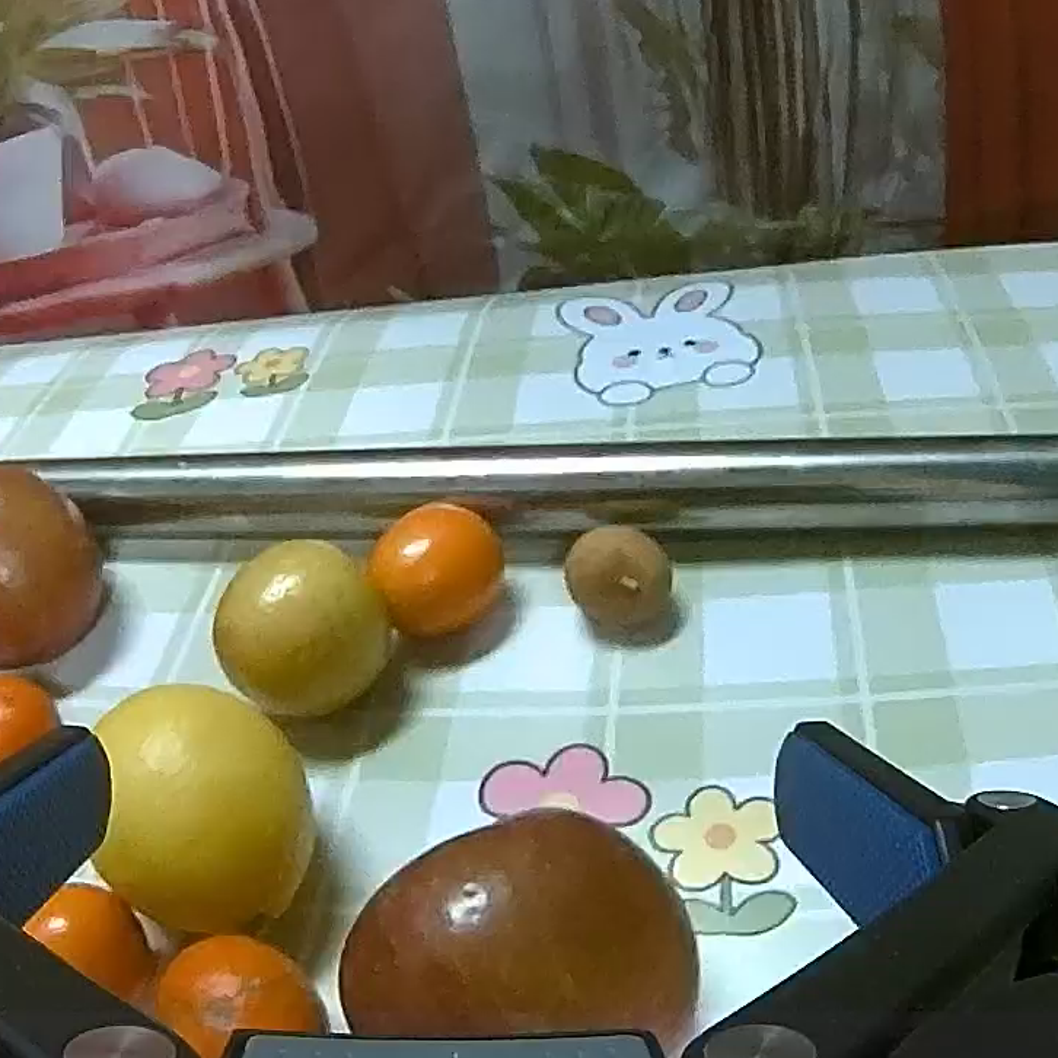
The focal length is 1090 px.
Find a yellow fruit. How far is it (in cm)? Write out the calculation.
Location: (302, 621)
Opposite edges: (254, 558), (347, 702)
Span in pixels = √((347 − 254)² + (702 − 558)²) = 171 px
Actual span ≈ 4.4 cm
Depth = focal length × actual span / span in pixels = 1090 × 4.4 / 171 = 28.0 cm
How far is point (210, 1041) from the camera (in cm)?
18.2
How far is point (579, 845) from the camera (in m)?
0.180
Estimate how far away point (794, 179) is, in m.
0.600
